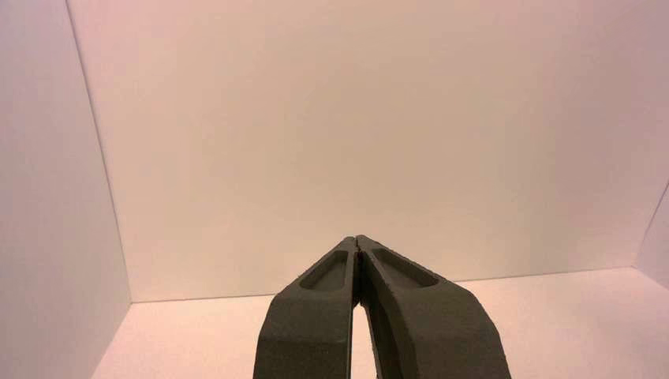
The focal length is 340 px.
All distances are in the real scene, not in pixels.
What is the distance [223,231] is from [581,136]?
2.259 ft

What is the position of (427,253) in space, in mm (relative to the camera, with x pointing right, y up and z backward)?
(190, -128, -695)

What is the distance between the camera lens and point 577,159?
2.156 feet

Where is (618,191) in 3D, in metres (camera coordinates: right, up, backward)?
(0.590, -0.001, -0.702)

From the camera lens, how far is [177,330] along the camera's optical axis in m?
0.59

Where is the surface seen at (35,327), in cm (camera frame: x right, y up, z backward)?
(-35.9, -16.5, -40.8)

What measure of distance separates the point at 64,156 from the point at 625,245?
1082 mm

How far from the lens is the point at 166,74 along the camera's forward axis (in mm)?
503

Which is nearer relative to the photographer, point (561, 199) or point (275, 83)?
point (275, 83)

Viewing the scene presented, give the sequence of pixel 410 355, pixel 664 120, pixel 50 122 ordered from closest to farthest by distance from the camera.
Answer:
pixel 410 355 < pixel 50 122 < pixel 664 120

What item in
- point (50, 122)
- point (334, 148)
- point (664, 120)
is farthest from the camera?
point (664, 120)

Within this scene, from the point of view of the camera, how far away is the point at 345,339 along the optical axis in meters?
0.07

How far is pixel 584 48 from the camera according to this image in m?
0.57

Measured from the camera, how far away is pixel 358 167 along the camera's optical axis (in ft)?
1.97

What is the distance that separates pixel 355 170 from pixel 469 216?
0.843ft

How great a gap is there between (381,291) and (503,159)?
625mm

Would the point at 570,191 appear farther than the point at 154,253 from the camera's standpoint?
Yes

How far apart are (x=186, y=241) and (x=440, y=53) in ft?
1.76

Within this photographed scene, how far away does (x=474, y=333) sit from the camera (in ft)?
0.23

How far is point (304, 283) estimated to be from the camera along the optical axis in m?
0.09

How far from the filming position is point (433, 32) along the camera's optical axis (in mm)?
531

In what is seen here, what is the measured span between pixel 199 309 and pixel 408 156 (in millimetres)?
478

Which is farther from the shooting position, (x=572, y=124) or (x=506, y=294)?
(x=506, y=294)
